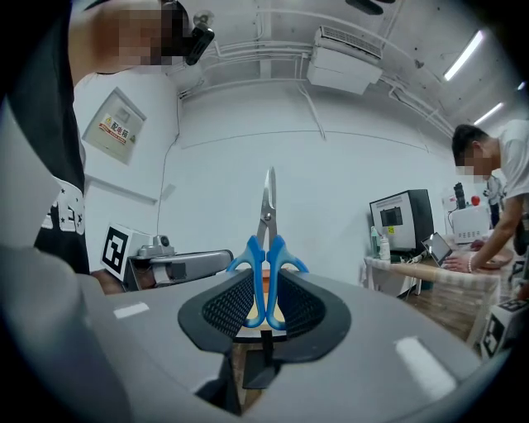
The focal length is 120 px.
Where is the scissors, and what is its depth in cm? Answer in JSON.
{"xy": [278, 256], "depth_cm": 10.4}
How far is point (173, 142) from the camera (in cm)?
121.2
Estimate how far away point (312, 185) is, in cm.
113.0
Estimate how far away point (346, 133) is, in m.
1.24
